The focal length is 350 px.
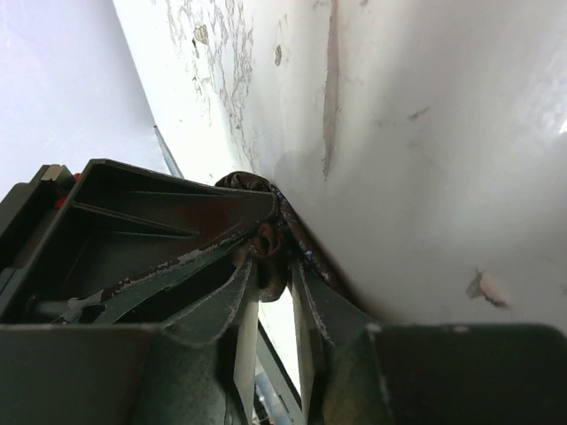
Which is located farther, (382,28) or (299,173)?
(299,173)

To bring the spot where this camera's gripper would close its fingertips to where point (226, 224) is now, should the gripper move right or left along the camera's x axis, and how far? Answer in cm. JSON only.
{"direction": "left", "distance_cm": 2.1}

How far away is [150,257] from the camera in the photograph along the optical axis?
134 millimetres

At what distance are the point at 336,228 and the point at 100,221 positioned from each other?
0.308ft

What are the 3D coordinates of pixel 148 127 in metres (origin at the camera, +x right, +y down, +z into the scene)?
(-0.284, -0.182, 0.735)

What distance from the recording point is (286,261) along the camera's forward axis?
142mm

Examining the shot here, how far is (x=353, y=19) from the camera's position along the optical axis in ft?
0.231

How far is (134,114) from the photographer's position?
702 millimetres

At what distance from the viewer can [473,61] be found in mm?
51

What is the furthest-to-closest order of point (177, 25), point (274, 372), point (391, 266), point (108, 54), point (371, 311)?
point (108, 54)
point (274, 372)
point (177, 25)
point (371, 311)
point (391, 266)

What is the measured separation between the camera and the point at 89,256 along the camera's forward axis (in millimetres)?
135

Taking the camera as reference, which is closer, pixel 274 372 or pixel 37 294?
pixel 37 294

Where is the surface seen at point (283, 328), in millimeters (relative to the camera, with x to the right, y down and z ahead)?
(1, 91, 273)

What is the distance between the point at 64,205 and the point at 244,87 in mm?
84

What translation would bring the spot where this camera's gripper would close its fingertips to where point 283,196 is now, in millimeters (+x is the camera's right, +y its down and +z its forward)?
(2, -28, 2)

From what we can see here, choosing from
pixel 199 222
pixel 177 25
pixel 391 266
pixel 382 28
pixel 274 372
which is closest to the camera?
pixel 382 28

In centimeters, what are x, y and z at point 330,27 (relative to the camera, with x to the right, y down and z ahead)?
(1.1, -4.2, 7.8)

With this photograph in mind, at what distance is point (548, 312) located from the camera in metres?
0.055

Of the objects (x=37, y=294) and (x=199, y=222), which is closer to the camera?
(x=37, y=294)

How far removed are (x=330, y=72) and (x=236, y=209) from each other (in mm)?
76

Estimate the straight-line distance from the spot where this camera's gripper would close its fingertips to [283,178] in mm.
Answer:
36

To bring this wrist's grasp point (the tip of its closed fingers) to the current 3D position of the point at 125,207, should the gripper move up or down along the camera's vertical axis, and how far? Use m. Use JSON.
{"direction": "up", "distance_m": 0.023}

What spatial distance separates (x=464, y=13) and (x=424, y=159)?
0.026 m

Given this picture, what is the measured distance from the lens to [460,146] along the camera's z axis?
0.193 ft

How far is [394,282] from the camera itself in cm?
9.5

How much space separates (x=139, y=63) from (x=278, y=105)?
1.547 feet
